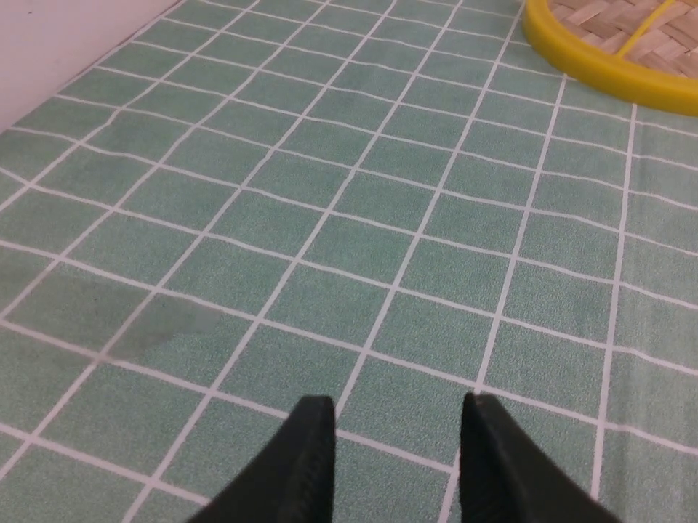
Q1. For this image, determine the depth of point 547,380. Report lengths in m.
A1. 0.267

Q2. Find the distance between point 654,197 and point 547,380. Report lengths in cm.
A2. 15.4

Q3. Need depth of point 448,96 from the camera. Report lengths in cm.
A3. 43.1

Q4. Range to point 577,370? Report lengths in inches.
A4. 10.7

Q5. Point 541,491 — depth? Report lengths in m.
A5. 0.082

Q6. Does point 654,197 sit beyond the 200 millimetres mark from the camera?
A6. Yes.

